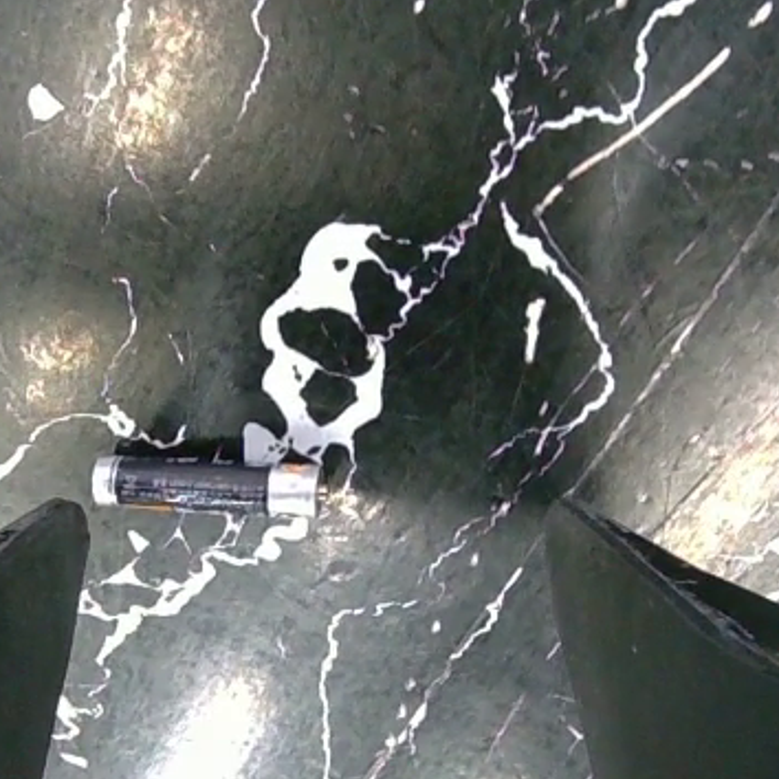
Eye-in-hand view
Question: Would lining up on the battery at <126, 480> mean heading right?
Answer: no

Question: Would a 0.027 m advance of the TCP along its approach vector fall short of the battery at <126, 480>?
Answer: no

